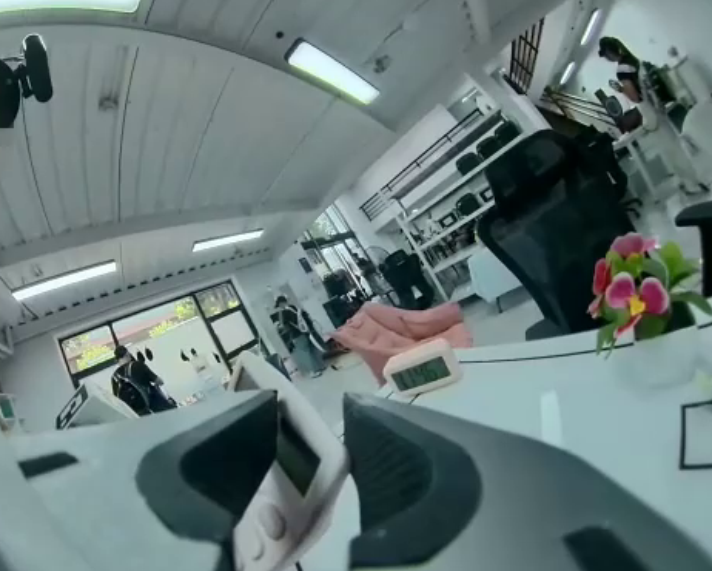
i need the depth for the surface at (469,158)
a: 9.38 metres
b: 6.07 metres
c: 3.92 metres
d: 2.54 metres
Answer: d
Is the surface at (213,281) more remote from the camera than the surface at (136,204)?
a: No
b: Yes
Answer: b
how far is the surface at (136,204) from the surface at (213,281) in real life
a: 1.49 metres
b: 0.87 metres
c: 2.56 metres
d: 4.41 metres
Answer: c
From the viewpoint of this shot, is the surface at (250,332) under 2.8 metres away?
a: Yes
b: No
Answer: b
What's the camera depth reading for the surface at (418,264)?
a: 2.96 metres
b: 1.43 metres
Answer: a
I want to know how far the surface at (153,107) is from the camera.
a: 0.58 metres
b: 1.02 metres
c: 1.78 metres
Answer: b
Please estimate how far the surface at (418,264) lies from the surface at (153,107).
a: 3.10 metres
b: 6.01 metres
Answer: a
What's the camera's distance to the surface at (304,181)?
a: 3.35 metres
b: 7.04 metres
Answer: a
